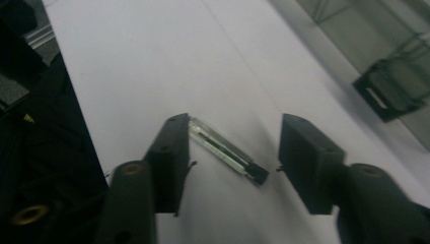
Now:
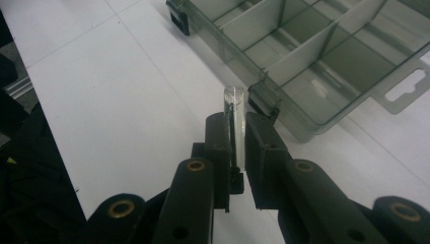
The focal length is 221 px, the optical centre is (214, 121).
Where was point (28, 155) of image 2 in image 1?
[48, 114]
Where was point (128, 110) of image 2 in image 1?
[176, 76]
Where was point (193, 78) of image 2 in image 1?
[268, 42]
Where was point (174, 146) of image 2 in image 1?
[240, 134]
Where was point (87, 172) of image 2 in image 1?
[121, 153]
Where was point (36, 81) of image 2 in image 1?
[57, 26]
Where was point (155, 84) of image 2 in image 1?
[215, 45]
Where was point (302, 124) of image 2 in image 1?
out of view
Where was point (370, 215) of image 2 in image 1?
on the gripper
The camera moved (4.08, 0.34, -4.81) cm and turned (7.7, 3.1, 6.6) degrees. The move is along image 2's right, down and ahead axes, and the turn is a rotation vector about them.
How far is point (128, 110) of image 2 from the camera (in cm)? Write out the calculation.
Match in image 1: (176, 76)
Lens distortion: small
Without the rotation = (176, 76) rotated by (-7.7, -3.1, -6.6) degrees = (161, 111)
Shift in x = 161 - 128 = 33 px
Pixels from centre = 161 - 214 = -53 px
Depth = (focal length × move right - pixels from centre × move ahead) / shift = (221 × 4.08 - (-53) × (-4.81)) / 33 = (901.68 - 254.93) / 33 = 646.75 / 33 = 19.6 cm
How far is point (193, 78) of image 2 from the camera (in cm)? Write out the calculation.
Match in image 1: (268, 42)
Lens distortion: small
Without the rotation = (268, 42) rotated by (-7.7, -3.1, -6.6) degrees = (246, 70)
Shift in x = 246 - 193 = 53 px
Pixels from centre = 246 - 214 = 32 px
Depth = (focal length × move right - pixels from centre × move ahead) / shift = (221 × 4.08 - 32 × (-4.81)) / 53 = (901.68 - (-153.92)) / 53 = 1055.6 / 53 = 19.9 cm
